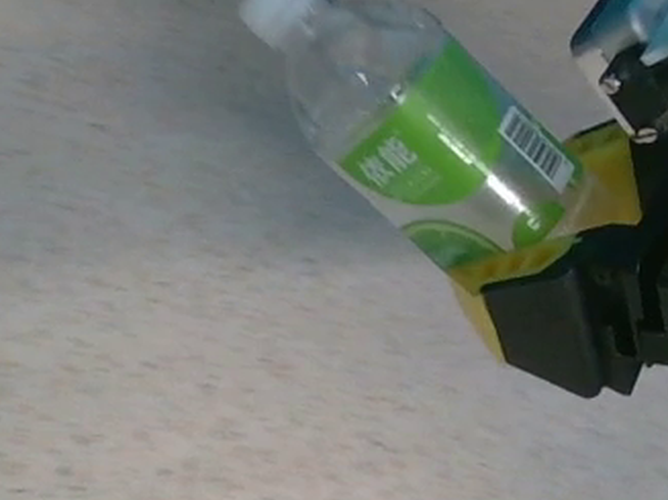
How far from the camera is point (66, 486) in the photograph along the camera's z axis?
330mm

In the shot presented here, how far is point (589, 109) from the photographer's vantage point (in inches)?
23.89

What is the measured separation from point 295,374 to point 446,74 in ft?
0.60

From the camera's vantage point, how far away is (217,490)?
35.6cm

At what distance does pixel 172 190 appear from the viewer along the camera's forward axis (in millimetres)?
423

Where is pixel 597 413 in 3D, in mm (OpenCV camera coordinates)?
(156, 97, 471)

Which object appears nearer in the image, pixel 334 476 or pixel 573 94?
pixel 334 476

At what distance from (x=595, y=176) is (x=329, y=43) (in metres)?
0.11

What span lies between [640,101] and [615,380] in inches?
3.88

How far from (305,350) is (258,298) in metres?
0.04

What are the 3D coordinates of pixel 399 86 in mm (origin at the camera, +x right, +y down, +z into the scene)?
(22, -56, 277)

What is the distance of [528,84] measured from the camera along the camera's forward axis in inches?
23.25

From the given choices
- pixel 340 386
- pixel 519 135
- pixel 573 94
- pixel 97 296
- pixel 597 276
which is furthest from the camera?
pixel 573 94

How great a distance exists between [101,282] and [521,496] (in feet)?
0.81

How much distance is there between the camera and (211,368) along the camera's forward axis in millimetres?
384

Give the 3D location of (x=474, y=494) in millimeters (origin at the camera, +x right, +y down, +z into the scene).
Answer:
(73, 128, 411)

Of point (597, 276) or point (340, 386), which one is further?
point (340, 386)

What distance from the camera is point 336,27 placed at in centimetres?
28.3

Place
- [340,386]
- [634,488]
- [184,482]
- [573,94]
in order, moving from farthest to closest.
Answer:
[573,94], [634,488], [340,386], [184,482]

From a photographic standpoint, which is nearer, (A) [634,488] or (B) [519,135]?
(B) [519,135]

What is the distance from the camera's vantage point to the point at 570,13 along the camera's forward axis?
2.154 ft

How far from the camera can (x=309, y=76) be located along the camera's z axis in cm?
28.8
